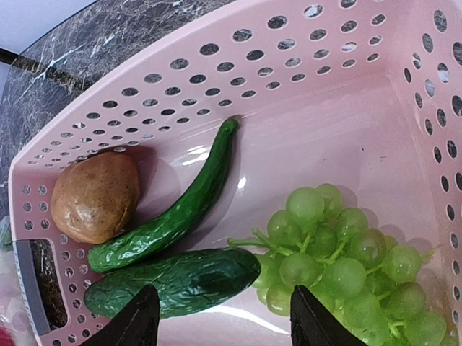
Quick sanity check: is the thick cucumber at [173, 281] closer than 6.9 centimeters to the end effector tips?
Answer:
yes
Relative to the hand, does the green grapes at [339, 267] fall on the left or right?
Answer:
Hmm, right.
